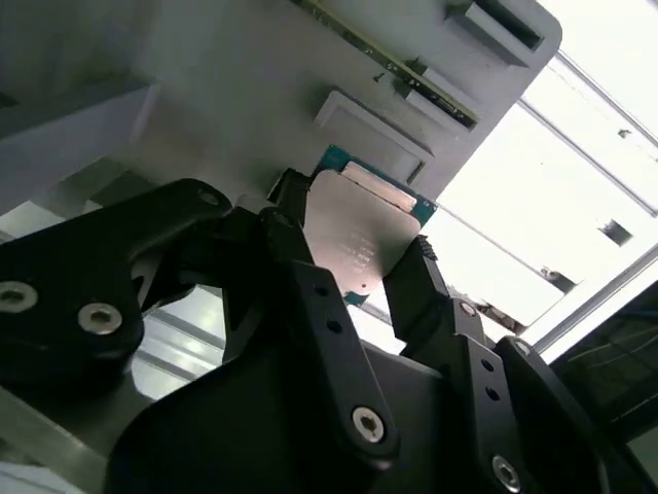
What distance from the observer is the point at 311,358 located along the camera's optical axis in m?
0.071

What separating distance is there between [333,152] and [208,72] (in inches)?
3.16

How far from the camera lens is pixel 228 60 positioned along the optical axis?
176 millimetres

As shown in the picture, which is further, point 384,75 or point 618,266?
point 618,266

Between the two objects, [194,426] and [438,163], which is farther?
[438,163]

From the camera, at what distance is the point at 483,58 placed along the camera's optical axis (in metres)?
0.174

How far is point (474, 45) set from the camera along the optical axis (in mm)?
172

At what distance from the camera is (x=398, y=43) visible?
0.173m

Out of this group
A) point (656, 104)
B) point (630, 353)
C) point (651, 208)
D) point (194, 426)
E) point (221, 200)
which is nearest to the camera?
point (194, 426)

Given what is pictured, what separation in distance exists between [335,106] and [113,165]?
11.4cm

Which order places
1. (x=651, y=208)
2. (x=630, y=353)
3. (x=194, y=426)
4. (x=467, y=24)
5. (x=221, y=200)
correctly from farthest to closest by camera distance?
(x=630, y=353), (x=651, y=208), (x=467, y=24), (x=221, y=200), (x=194, y=426)

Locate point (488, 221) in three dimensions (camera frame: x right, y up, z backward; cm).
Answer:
(8.7, 1.2, -21.9)

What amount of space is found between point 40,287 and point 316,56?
14.8 centimetres

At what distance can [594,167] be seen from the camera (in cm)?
20.5

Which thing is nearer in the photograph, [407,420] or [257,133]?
[407,420]

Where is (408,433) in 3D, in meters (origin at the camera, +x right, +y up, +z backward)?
(0.015, -0.035, -0.074)

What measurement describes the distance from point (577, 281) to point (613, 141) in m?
0.081

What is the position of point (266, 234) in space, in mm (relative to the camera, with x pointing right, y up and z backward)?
(-15, 3, -104)

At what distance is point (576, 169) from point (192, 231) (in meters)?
0.194

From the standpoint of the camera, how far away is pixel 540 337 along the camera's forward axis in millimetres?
255

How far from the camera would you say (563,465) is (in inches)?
3.44

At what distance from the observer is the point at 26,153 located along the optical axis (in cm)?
11.2

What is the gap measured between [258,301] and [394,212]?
68 millimetres
